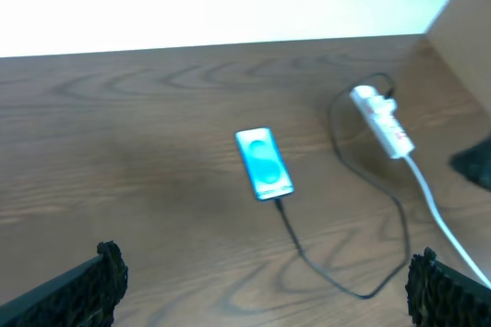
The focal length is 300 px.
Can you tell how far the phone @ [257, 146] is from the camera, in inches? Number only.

24.1

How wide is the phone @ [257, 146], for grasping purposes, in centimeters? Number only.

7.5

